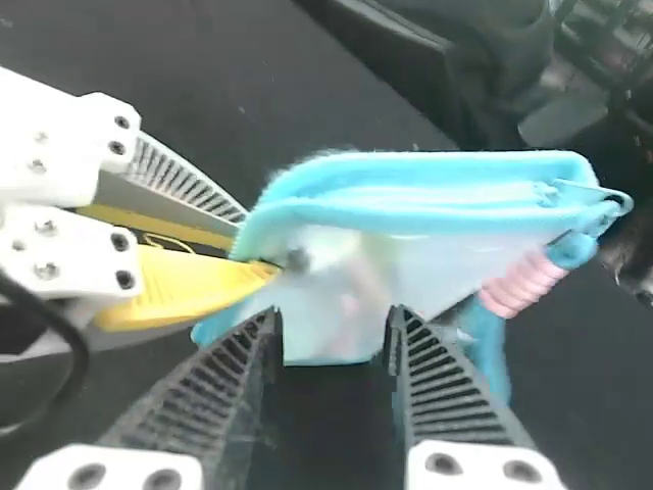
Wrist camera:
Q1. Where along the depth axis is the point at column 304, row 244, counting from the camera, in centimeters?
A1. 19.0 cm

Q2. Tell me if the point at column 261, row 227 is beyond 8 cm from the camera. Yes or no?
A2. Yes

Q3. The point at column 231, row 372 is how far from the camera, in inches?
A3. 4.1 in

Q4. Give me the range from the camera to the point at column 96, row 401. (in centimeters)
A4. 27.4 cm

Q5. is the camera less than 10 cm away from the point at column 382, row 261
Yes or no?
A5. No

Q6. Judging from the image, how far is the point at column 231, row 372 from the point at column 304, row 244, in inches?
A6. 3.6 in

